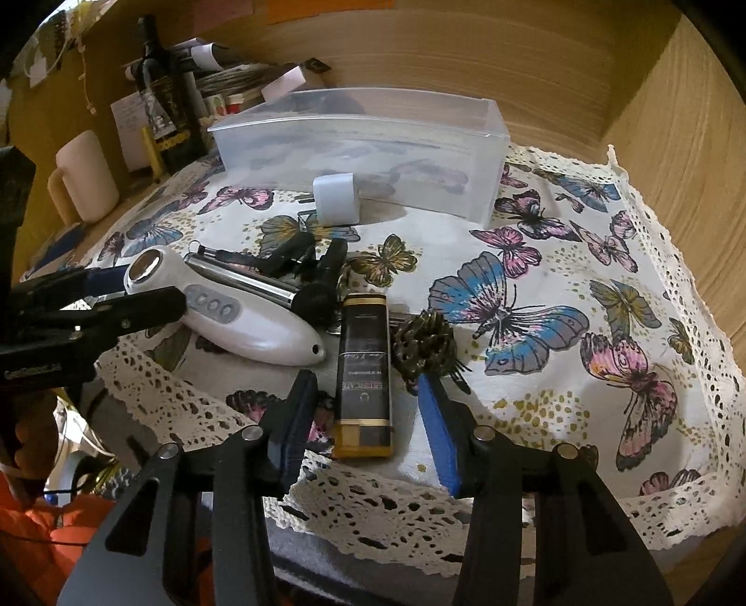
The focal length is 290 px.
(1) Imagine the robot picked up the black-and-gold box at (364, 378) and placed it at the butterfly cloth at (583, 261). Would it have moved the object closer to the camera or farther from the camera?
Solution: Farther.
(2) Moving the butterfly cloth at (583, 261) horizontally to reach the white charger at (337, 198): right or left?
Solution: Left.
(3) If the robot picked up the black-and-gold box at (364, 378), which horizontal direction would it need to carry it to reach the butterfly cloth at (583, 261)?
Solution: Right.
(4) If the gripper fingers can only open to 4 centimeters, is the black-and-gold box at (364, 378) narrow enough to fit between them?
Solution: Yes.
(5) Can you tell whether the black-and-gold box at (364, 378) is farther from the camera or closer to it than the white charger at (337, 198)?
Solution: Closer.
